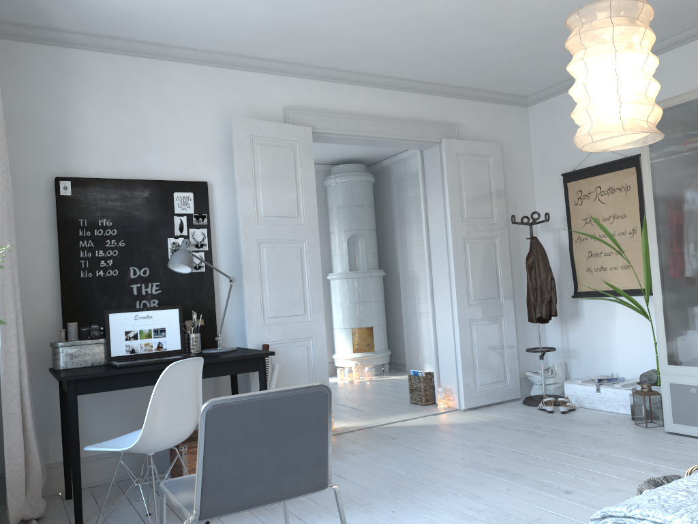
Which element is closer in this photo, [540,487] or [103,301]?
[540,487]

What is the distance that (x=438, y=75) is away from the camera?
5.01 meters

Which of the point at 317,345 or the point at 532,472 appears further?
the point at 317,345

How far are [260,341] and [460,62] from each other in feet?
8.73

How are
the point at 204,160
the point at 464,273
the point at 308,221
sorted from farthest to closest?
the point at 464,273 > the point at 308,221 > the point at 204,160

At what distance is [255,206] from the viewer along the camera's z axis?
13.9 feet

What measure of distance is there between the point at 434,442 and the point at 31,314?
2730 mm

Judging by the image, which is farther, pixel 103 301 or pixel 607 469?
pixel 103 301

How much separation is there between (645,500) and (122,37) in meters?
3.90

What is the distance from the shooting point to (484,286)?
5342mm

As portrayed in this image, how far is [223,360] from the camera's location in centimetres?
341

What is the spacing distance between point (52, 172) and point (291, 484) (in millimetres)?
2789

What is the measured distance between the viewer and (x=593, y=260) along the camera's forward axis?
5.27m

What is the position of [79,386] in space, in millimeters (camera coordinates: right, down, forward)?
(-1376, 578, 3084)

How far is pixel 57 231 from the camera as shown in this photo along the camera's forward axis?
3.73 m

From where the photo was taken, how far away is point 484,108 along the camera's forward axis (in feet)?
18.4

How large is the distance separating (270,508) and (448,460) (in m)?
1.19

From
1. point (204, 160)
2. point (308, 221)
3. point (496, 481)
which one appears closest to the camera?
point (496, 481)

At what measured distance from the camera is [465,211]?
529 cm

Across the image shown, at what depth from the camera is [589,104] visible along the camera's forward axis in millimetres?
2349

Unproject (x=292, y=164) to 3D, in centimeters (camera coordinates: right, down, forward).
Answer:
(-41, -80, 446)

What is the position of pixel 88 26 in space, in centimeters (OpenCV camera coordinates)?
(-161, -152, 373)

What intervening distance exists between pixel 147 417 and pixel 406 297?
5426mm
